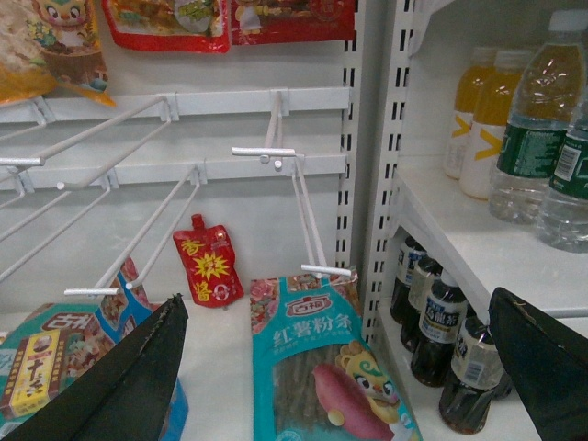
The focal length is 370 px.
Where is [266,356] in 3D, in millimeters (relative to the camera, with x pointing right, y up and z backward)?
(-54, -183, -544)

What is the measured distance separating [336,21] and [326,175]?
0.756 ft

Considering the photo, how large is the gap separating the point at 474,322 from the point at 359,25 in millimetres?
421

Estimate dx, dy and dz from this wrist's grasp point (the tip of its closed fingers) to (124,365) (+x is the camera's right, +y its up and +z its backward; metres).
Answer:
(-0.044, -0.004, 0.028)

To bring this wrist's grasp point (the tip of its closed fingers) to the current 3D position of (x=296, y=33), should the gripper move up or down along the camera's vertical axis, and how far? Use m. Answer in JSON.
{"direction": "up", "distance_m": 0.264}

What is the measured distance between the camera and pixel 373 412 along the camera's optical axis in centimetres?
44.4

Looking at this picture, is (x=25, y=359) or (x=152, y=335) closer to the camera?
(x=152, y=335)

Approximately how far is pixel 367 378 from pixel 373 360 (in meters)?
0.035

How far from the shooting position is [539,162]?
0.393m

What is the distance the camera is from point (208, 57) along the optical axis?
1.582 ft

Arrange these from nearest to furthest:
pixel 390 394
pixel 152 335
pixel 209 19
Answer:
pixel 152 335 < pixel 209 19 < pixel 390 394

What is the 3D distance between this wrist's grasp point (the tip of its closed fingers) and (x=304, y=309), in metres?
0.516

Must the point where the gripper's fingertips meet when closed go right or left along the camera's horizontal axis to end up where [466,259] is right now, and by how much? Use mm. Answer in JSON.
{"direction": "right", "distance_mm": 158}

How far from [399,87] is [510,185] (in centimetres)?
22.0

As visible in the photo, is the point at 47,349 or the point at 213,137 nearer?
the point at 47,349

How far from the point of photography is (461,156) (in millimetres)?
529

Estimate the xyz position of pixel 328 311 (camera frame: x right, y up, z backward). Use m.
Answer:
(0.040, -0.127, -0.586)

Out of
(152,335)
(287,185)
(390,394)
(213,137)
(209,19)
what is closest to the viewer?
(152,335)

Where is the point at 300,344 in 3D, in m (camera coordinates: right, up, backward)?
(-0.004, -0.164, -0.539)

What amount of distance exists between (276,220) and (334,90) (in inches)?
9.25

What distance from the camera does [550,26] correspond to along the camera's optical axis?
1.176 feet

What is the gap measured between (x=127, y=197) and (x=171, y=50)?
24.1cm

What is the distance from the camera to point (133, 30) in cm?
43.1

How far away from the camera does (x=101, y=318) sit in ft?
1.183

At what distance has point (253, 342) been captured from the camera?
0.573 m

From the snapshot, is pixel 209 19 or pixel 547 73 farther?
pixel 209 19

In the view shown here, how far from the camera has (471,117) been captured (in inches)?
19.23
